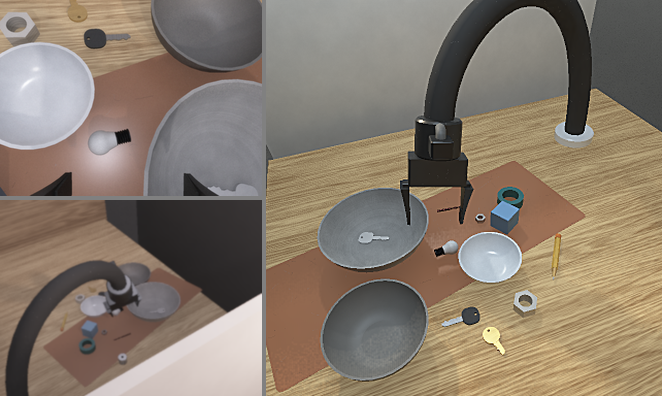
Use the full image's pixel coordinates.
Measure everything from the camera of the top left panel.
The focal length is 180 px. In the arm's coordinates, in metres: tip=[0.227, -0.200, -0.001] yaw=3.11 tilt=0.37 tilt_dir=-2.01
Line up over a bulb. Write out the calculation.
Bulb: at (107, 140)
Spot straight below the gripper: (121, 177)
Gap right in the picture ≈ -0.016 m
Gap up in the picture ≈ 0.034 m
Picture right, in the arm's axes = (cos(yaw), sin(yaw)) = (cos(3.11), sin(3.11)) = (-1.000, 0.032)
Picture up, in the arm's axes = (-sin(yaw), cos(yaw)) = (-0.032, -1.000)
Move = gap right × picture right + gap up × picture up = -0.016 × (-1.000, 0.032) + 0.034 × (-0.032, -1.000) = (0.015, -0.035) m
New position = tip + move = (0.227, -0.200) + (0.015, -0.035) = (0.242, -0.235) m
Length of the move = √(0.015² + (-0.035)²) = 0.038 m
Lined up before the move (within 0.02 m)? 0.038 ≥ 0.02, so no
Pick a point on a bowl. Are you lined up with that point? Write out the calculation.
Bowl: at (208, 140)
Spot straight below the gripper: (121, 177)
Gap right in the picture ≈ 0.094 m
Gap up in the picture ≈ 0.038 m
Picture right, in the arm's axes = (cos(yaw), sin(yaw)) = (cos(3.11), sin(3.11)) = (-1.000, 0.032)
Picture up, in the arm's axes = (-sin(yaw), cos(yaw)) = (-0.032, -1.000)
Move = gap right × picture right + gap up × picture up = 0.094 × (-1.000, 0.032) + 0.038 × (-0.032, -1.000) = (-0.095, -0.035) m
New position = tip + move = (0.227, -0.200) + (-0.095, -0.035) = (0.132, -0.235) m
Length of the move = √((-0.095)² + (-0.035)²) = 0.101 m
Lined up (within 0.02 m)? 0.101 ≥ 0.02, so no
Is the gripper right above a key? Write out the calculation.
Key: at (236, 191)
Spot straight below the gripper: (121, 177)
Gap right in the picture ≈ 0.115 m
Gap up in the picture ≈ -0.012 m
Picture right, in the arm's axes = (cos(yaw), sin(yaw)) = (cos(3.11), sin(3.11)) = (-1.000, 0.032)
Picture up, in the arm's axes = (-sin(yaw), cos(yaw)) = (-0.032, -1.000)
Move = gap right × picture right + gap up × picture up = 0.115 × (-1.000, 0.032) + (-0.012) × (-0.032, -1.000) = (-0.115, 0.016) m
New position = tip + move = (0.227, -0.200) + (-0.115, 0.016) = (0.112, -0.184) m
Length of the move = √((-0.115)² + 0.016²) = 0.116 m
Lined up (within 0.02 m)? 0.116 ≥ 0.02, so no
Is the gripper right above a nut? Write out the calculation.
Nut: at (16, 23)
Spot straight below the gripper: (121, 177)
Gap right in the picture ≈ -0.123 m
Gap up in the picture ≈ 0.162 m
Picture right, in the arm's axes = (cos(yaw), sin(yaw)) = (cos(3.11), sin(3.11)) = (-1.000, 0.032)
Picture up, in the arm's axes = (-sin(yaw), cos(yaw)) = (-0.032, -1.000)
Move = gap right × picture right + gap up × picture up = -0.123 × (-1.000, 0.032) + 0.162 × (-0.032, -1.000) = (0.118, -0.166) m
New position = tip + move = (0.227, -0.200) + (0.118, -0.166) = (0.345, -0.366) m
Length of the move = √(0.118² + (-0.166)²) = 0.204 m
Lined up (within 0.02 m)? 0.204 ≥ 0.02, so no
